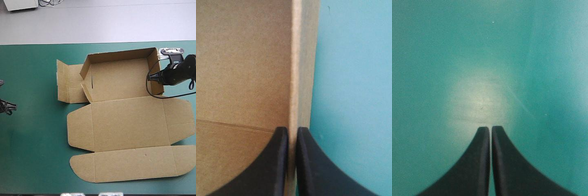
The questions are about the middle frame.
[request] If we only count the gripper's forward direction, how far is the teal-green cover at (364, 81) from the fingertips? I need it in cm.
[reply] 13.3 centimetres
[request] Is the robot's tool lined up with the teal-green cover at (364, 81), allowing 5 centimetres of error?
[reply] no
